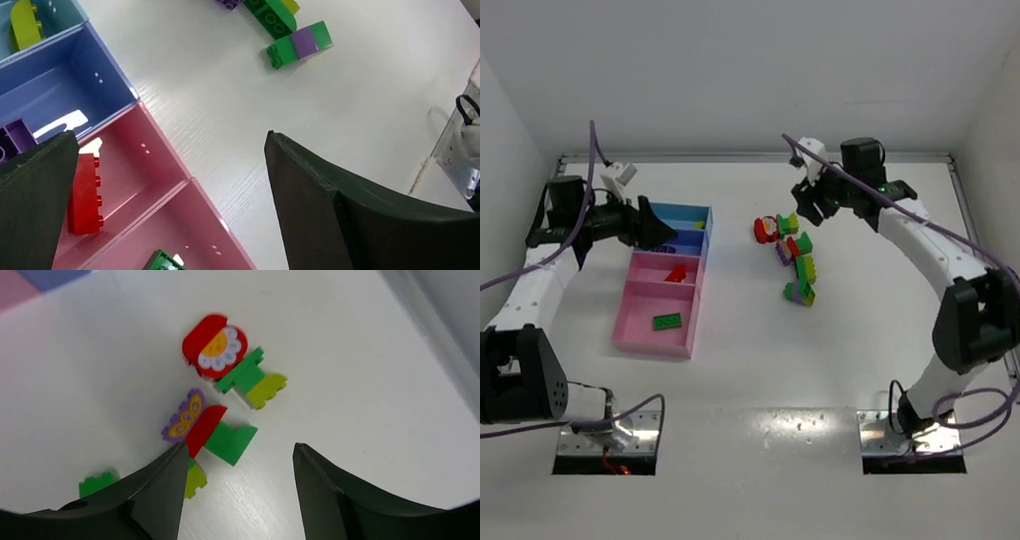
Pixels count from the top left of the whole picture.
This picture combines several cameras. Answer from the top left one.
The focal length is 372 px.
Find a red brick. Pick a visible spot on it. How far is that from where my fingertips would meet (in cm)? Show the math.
Where the fingertips would meet: pixel (169, 140), depth ≈ 14.9 cm
Red brick: pixel (84, 195), depth ≈ 29.6 cm
Forward = object depth - fingertip depth = 29.6 - 14.9 = 14.7 cm
Right of the fingertips ≈ -7.5 cm
Down from the fingertips ≈ 6.1 cm
Total distance = √(forward² + right² + down²) = √(14.7² + (-7.5)² + 6.1²) = 17.6 cm
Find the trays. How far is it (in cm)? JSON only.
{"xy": [173, 218], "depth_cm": 35.0}
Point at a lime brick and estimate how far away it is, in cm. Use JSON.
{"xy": [24, 24], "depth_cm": 30.9}
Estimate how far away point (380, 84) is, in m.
0.54
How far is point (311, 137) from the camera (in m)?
0.46
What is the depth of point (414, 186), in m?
0.51
